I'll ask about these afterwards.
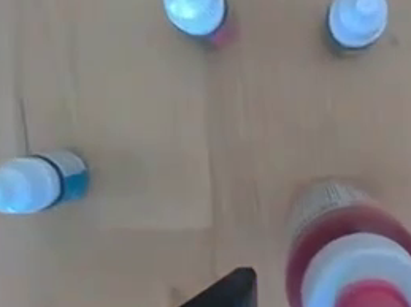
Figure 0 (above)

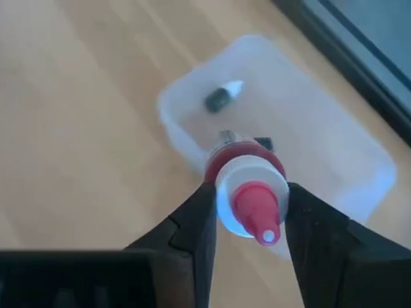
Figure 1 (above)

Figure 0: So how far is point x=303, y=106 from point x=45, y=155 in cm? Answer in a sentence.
The distance separating point x=303, y=106 and point x=45, y=155 is roughly 9.1 centimetres.
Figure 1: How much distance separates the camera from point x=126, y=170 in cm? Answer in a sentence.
The z-distance from the camera to point x=126, y=170 is 26.4 centimetres.
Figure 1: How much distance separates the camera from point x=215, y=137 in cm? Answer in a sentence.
In camera coordinates, point x=215, y=137 has a depth of 28.7 centimetres.
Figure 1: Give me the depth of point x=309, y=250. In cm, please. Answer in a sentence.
Point x=309, y=250 sits 7.4 centimetres from the camera.
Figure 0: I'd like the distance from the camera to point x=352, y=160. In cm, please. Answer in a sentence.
The range from the camera to point x=352, y=160 is 18.4 centimetres.
